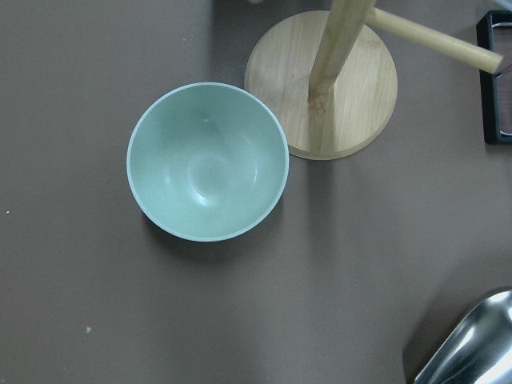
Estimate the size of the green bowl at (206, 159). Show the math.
Actual size: about 13.4 cm
Edges: (126, 162), (288, 162)
Size in the image = 288 - 126 = 162 px
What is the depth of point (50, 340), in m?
0.346
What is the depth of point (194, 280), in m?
0.351
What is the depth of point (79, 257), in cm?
35.4
